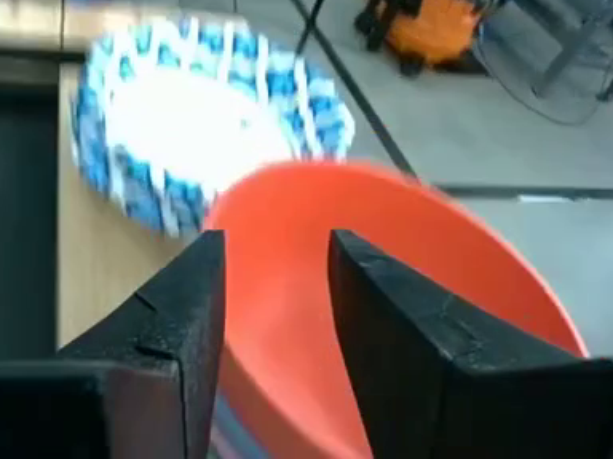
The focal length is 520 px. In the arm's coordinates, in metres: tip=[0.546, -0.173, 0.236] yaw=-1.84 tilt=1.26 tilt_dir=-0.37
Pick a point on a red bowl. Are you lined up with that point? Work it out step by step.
Red bowl: at (460, 258)
Going straight down, the gripper lands: below the picture
Error right in the picture ≈ 0.106 m
Error up in the picture ≈ 0.078 m
Picture right, in the arm's axes = (cos(yaw), sin(yaw)) = (cos(-1.84), sin(-1.84)) = (-0.266, -0.964)
Picture up, in the arm's axes = (-sin(yaw), cos(yaw)) = (0.964, -0.266)
Move = error right * picture right + error up * picture up = 0.106 * (-0.266, -0.964) + 0.078 * (0.964, -0.266) = (0.047, -0.123) m
Target = tip + move = (0.546, -0.173) + (0.047, -0.123) = (0.593, -0.296) m
Length of the move = sqrt(0.047^2 + (-0.123)^2) = 0.132 m
Lined up (within 0.02 m)? 0.132 >= 0.02, so no
